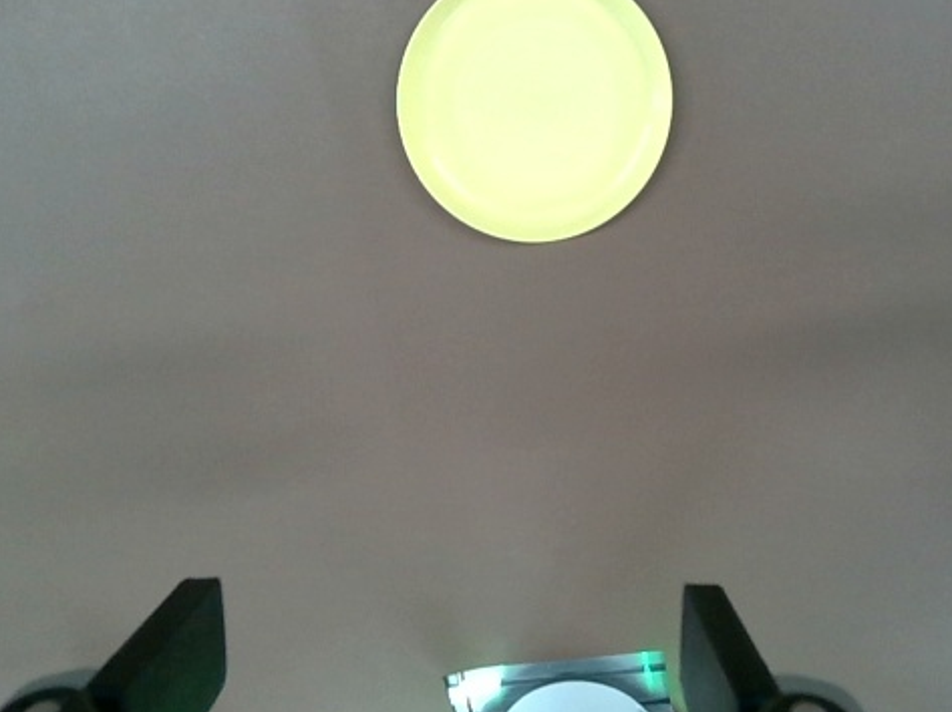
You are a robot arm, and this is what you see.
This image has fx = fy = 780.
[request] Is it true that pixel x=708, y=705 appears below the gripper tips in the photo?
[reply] yes
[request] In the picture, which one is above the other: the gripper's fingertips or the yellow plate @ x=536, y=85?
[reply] the yellow plate @ x=536, y=85
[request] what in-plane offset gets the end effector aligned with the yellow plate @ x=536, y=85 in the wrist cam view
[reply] right by 3.1cm, up by 17.7cm
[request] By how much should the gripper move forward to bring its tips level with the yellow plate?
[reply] 39.0cm
